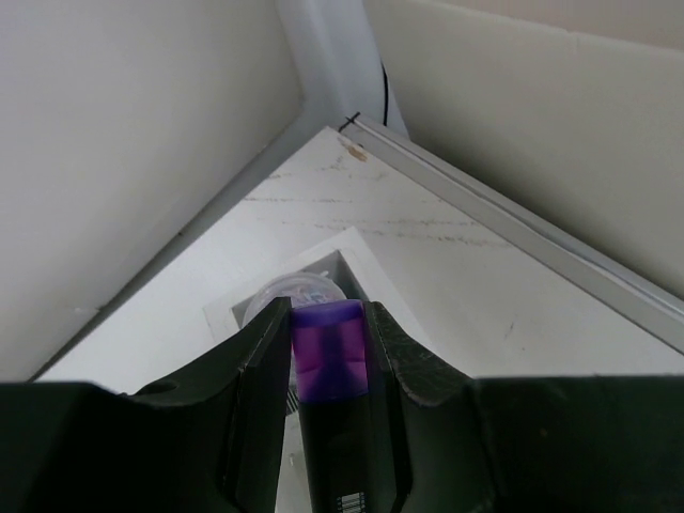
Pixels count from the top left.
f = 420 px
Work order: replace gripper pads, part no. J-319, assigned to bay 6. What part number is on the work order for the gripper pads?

The part number is J-319.

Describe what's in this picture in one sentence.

A black gripper is holding a dark object with a purple top over a white surface, with a white square holder and a clear round item behind it and pale panels around the edges.

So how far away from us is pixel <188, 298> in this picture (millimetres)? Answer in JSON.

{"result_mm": 417}

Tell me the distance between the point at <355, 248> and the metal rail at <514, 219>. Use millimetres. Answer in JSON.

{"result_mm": 214}

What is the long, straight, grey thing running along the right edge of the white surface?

It looks like a metal rail or trim strip.

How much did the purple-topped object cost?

Can't tell from the photo.

